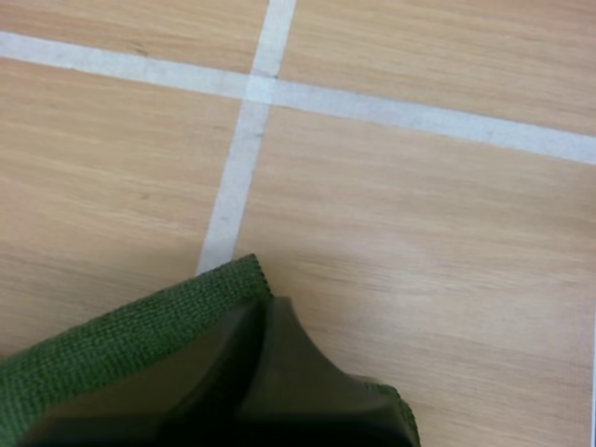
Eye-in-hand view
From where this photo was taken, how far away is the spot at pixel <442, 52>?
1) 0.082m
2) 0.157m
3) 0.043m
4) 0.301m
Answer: 2
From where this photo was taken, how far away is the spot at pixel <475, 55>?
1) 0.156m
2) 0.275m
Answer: 1
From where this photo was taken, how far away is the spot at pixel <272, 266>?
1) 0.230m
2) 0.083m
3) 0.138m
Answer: 3
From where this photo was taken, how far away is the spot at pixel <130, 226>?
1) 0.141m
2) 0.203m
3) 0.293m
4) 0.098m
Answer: 1
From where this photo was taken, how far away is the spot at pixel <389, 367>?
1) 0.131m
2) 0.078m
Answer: 1
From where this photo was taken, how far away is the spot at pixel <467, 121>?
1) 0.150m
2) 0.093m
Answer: 1
